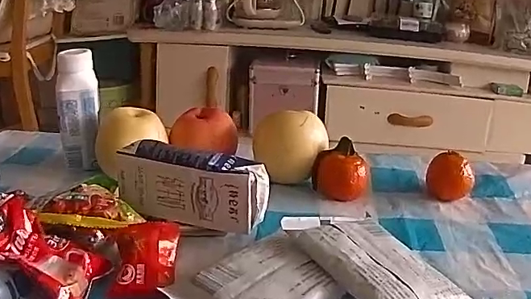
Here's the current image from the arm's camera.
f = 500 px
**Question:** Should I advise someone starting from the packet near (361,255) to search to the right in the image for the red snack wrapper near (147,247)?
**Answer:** no

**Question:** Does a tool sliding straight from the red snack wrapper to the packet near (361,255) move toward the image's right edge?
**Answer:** yes

